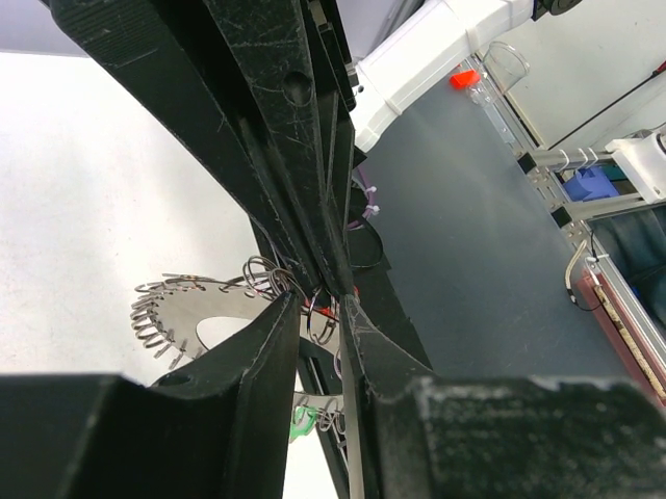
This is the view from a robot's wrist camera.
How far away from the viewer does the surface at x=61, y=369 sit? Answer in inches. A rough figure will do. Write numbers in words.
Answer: fourteen inches
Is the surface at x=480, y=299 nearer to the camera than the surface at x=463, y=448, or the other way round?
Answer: the surface at x=463, y=448
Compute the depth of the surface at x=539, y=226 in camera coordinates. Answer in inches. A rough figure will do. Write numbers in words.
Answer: twenty-seven inches
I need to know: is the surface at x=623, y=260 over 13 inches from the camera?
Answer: yes
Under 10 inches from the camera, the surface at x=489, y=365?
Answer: no
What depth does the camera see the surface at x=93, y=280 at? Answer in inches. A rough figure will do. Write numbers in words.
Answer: fifteen inches
